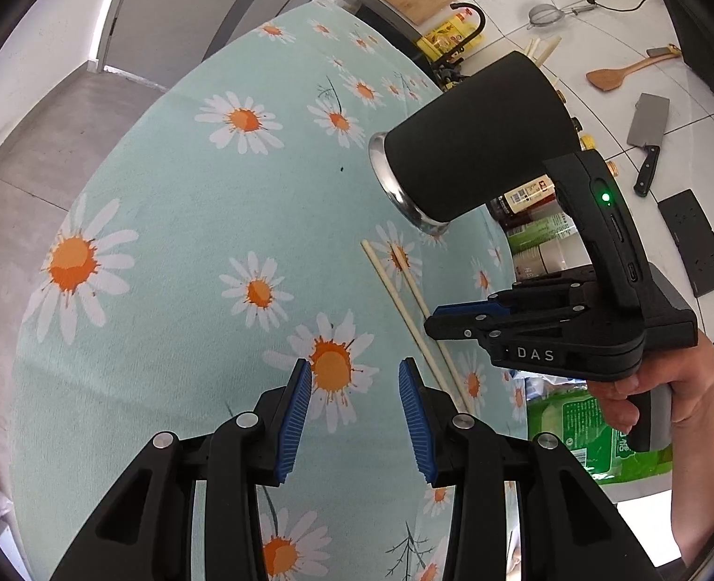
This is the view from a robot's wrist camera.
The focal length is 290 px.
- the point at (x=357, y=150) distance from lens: 22.4 cm
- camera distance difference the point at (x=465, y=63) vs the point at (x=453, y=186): 56.8 cm
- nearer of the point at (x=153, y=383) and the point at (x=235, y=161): The point at (x=153, y=383)
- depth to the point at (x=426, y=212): 24.1 cm
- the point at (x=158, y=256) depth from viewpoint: 10.1 cm
